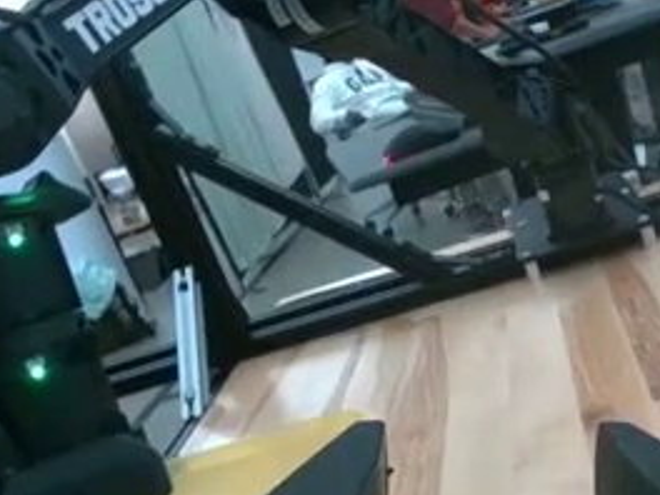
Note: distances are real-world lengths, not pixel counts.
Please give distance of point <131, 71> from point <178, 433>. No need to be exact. ~13 inches
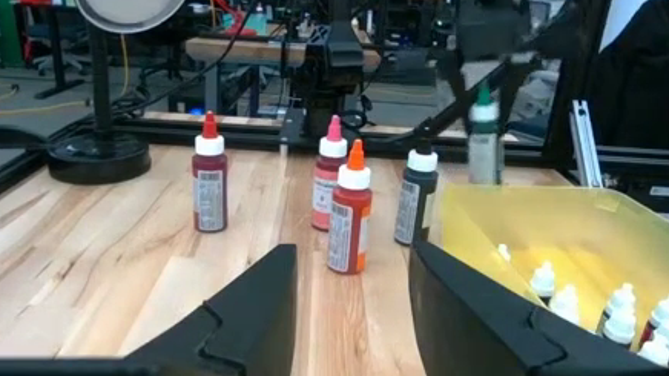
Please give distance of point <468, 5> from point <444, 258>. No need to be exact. ~17 inches
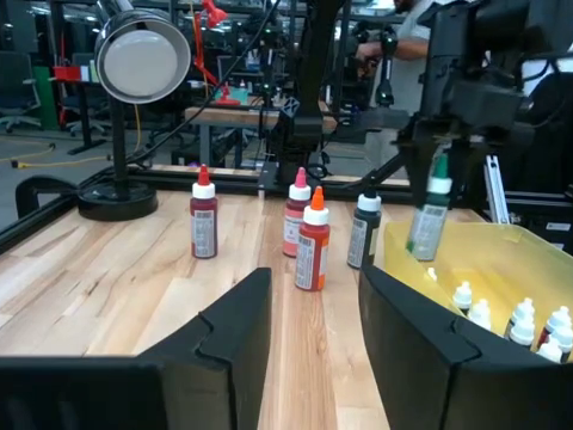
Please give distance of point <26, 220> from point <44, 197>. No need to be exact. ~5 inches
